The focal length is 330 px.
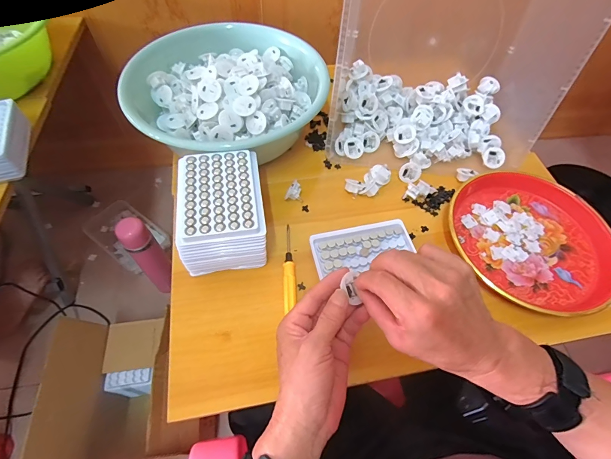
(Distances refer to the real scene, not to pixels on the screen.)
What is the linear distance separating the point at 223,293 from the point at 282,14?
662mm

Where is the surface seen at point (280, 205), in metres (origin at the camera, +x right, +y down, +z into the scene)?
(-0.036, -0.035, 0.480)

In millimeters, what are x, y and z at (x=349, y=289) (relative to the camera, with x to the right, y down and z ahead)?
(45, 61, 332)

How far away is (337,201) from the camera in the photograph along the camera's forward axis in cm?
49.1

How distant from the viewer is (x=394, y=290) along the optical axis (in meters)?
0.273

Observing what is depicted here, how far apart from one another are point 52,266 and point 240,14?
732 millimetres

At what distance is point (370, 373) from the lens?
1.377 ft

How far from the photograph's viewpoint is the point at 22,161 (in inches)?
18.54

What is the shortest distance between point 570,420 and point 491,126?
0.436m

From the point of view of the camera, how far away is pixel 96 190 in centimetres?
96.8

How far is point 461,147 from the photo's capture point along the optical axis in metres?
0.518

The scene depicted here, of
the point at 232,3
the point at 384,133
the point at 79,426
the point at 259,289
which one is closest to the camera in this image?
the point at 259,289

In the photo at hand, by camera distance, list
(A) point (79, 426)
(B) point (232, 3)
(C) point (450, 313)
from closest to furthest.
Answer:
(C) point (450, 313) → (A) point (79, 426) → (B) point (232, 3)

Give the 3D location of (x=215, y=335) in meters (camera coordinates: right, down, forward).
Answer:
(-0.104, 0.122, 0.381)

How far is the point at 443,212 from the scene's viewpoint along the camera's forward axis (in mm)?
483

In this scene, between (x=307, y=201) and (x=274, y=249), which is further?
(x=307, y=201)

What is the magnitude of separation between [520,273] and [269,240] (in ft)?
1.104

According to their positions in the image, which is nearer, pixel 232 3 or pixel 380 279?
pixel 380 279

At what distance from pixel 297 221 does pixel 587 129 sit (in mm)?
1488

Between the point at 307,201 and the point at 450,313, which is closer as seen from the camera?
the point at 450,313

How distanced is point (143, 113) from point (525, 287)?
55.2 centimetres

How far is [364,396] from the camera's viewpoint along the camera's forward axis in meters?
0.421

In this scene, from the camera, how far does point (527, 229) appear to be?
0.469 m
